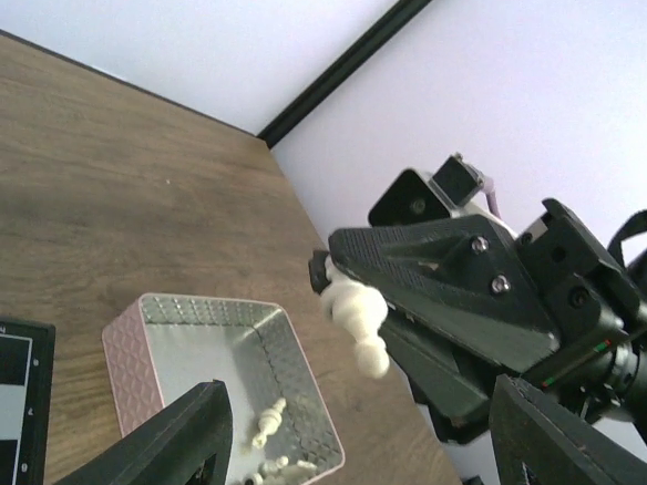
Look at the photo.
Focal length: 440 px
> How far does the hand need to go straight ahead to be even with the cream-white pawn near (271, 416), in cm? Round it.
22 centimetres
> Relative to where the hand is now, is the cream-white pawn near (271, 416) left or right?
left
